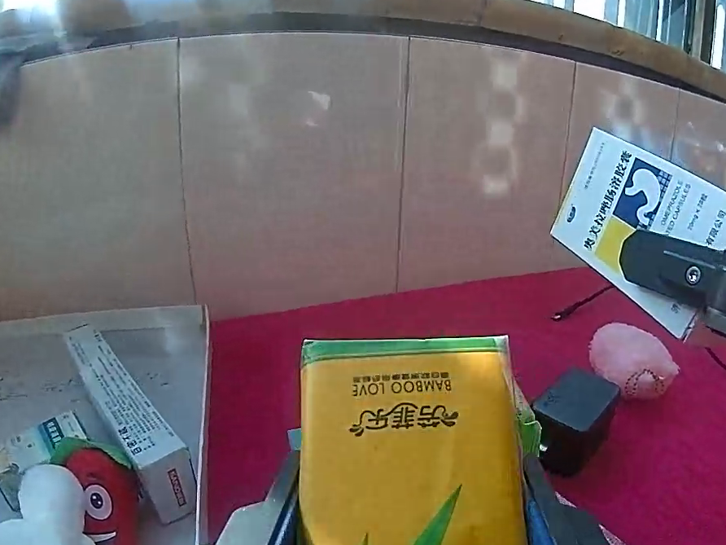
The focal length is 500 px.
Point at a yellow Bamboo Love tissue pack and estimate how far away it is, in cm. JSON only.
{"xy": [411, 543], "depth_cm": 9.2}
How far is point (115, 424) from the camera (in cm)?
23.6
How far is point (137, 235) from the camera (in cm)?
37.1
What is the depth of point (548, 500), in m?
0.096
